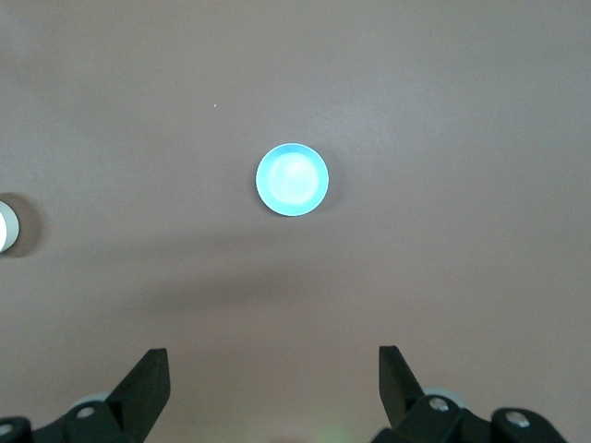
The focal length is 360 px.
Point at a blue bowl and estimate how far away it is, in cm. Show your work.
Position in the image: (291, 178)
Endpoints: (255, 179), (329, 179)
Size in the image = 329 − 255 = 74 px
Physical size ≈ 12.5 cm
Depth = focal length × physical size / size in the image = 360 × 12.5 / 74 = 60.8 cm
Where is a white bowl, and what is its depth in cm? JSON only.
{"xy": [5, 225], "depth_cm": 60.2}
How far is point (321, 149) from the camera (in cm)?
63.0
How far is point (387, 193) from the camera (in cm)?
63.8
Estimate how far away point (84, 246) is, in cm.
65.9
